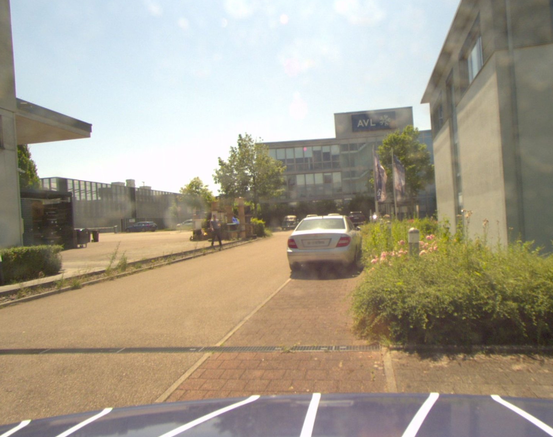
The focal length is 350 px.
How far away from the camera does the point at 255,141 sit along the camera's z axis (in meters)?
38.8

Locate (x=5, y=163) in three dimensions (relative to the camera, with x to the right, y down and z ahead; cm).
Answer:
(-752, -153, 1084)

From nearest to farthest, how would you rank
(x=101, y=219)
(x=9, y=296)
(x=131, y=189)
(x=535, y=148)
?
(x=9, y=296)
(x=535, y=148)
(x=101, y=219)
(x=131, y=189)

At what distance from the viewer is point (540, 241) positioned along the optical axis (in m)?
9.79

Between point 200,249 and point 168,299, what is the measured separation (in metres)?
10.7

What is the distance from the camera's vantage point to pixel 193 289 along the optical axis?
8.57 meters

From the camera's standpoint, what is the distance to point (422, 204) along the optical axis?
1693 inches

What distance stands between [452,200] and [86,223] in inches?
2371

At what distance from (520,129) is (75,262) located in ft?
57.5

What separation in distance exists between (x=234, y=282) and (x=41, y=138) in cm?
953

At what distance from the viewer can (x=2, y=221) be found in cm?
1063

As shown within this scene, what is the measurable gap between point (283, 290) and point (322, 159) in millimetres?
39650

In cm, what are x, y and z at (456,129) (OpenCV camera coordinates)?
(924, -455, 1674)

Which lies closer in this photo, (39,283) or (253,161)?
(39,283)

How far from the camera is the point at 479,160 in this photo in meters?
12.5

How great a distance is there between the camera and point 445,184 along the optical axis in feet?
64.1

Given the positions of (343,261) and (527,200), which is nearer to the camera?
(343,261)

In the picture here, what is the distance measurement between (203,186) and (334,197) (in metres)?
17.0

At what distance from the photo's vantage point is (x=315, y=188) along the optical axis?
4594 cm

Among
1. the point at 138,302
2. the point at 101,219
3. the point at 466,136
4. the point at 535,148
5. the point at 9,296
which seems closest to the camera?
the point at 138,302

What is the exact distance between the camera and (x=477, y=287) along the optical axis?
150 inches

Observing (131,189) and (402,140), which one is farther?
(131,189)

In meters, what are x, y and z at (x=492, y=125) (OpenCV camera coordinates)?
(7.23, -3.06, 10.76)
